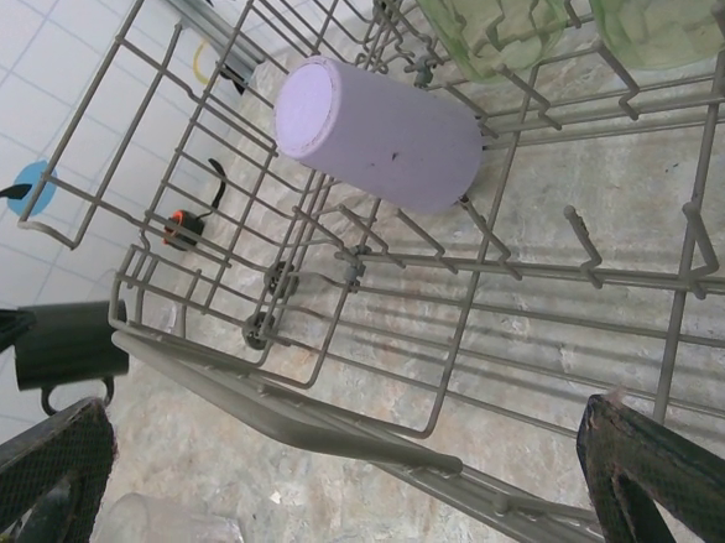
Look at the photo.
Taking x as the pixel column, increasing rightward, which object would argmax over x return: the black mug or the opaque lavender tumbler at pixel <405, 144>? the opaque lavender tumbler
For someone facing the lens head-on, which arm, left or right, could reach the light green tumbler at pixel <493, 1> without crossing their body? left
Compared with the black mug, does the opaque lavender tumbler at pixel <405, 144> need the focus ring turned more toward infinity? no
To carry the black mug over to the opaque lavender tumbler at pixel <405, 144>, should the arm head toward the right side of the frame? yes
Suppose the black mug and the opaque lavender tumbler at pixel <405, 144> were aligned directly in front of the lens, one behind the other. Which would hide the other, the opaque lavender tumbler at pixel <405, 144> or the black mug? the opaque lavender tumbler
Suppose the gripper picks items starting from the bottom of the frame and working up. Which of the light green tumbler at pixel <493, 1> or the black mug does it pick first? the black mug
